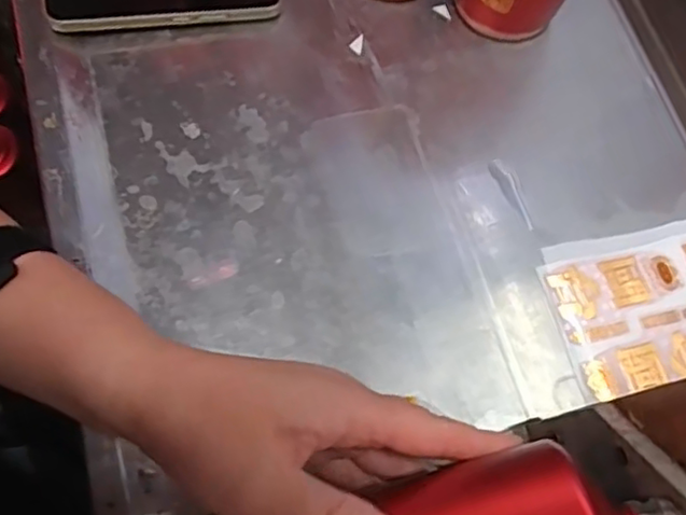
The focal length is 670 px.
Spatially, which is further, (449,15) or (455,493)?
(449,15)

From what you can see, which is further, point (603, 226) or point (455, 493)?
point (603, 226)

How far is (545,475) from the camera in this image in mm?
253

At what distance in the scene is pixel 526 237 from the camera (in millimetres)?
427

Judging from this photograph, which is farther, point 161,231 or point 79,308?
point 161,231

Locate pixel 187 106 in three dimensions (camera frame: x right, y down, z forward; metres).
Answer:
(-0.101, -0.099, 0.431)

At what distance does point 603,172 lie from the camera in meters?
0.453

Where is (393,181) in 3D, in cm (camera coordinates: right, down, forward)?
(3.2, -4.9, 43.1)

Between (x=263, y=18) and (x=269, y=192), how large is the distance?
13.3cm

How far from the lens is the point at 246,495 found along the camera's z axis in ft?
0.732

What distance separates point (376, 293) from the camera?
39.6cm

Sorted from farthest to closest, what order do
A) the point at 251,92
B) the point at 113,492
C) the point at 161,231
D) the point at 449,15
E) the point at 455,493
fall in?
the point at 449,15
the point at 251,92
the point at 161,231
the point at 113,492
the point at 455,493

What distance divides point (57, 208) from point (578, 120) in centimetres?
34.9

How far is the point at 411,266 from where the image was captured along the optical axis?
1.329 feet

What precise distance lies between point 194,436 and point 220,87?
270 mm

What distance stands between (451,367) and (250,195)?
16.0 centimetres

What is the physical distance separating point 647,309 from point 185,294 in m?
0.281

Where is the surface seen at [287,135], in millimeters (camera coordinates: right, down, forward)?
(-37, -80, 432)

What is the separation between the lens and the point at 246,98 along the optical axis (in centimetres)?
43.4

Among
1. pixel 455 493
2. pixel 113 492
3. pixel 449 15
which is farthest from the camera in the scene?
pixel 449 15

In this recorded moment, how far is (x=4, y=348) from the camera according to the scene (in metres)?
0.269

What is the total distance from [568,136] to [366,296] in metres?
0.190

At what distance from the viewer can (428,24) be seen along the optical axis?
0.486 metres
